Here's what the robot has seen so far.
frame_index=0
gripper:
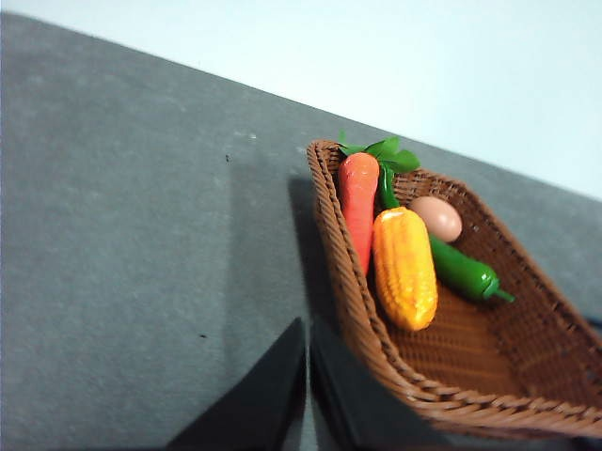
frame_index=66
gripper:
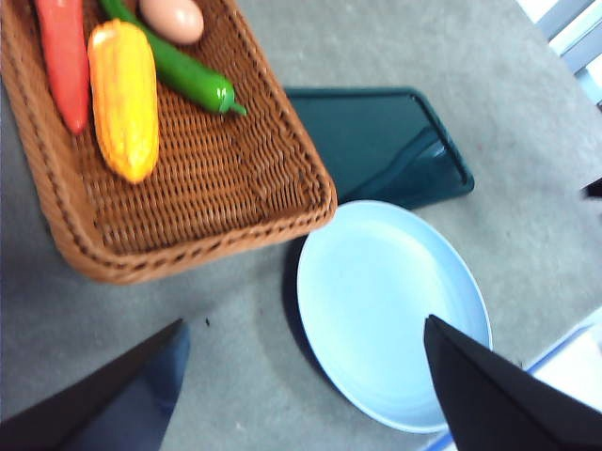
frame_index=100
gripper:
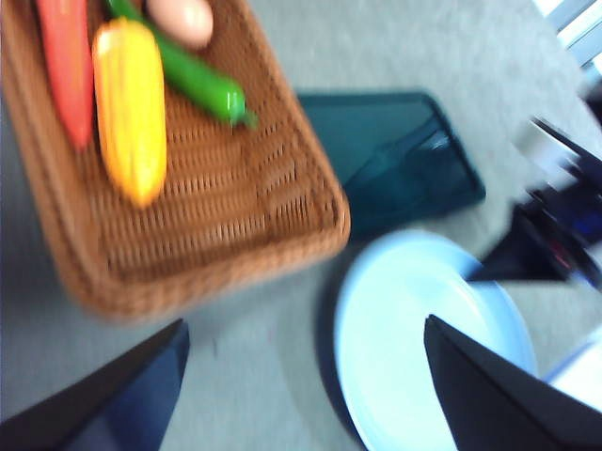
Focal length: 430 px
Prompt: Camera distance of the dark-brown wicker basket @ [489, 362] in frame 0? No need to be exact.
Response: Roughly 33 cm.

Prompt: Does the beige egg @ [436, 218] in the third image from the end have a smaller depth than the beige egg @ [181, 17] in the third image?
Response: No.

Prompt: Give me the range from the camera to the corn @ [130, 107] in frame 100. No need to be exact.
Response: Roughly 28 cm.

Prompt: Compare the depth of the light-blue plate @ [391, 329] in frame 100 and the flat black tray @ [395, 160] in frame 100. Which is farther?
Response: The flat black tray.

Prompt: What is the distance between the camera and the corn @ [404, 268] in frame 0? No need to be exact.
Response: Roughly 31 cm.

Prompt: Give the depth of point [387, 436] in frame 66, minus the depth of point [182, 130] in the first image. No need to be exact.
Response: -16 cm.

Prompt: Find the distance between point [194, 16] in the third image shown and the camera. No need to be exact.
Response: Roughly 37 cm.

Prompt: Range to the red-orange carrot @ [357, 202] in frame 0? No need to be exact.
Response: Roughly 37 cm.

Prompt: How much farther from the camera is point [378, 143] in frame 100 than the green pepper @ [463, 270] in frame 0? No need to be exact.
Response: 11 cm.

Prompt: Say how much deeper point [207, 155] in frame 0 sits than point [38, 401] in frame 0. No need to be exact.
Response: Roughly 26 cm.

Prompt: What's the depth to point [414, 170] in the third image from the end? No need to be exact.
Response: Roughly 46 cm.

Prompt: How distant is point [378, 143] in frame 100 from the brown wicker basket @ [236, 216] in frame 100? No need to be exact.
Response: Roughly 21 cm.

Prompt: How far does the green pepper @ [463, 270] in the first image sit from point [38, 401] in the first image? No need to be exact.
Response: Roughly 31 cm.

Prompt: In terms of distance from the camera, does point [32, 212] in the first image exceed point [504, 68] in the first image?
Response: No.

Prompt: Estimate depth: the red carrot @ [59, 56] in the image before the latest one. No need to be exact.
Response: Roughly 31 cm.

